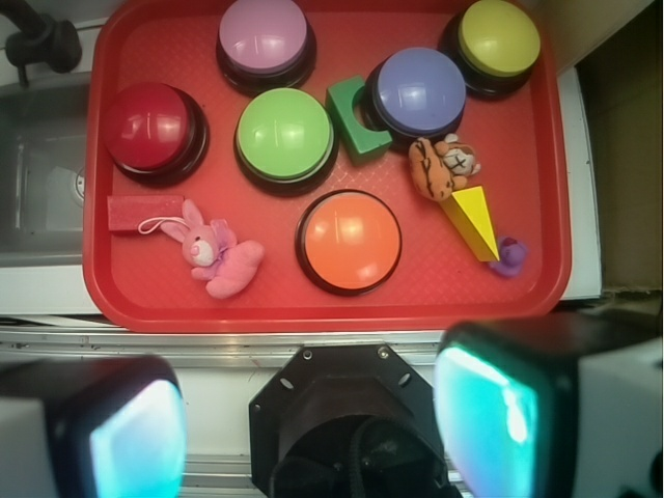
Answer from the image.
What's the depth to the small pink plush bunny? In centimetres, please.

25.4 centimeters

Camera-to-red tray at pixel column 126, row 302 range? In centimetres, please.

27.7 centimeters

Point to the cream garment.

not in this picture

If I drew a straight line from point column 70, row 219 to the pink button at pixel column 264, row 40, how long would it be? In centimetres, please.

22.5 centimeters

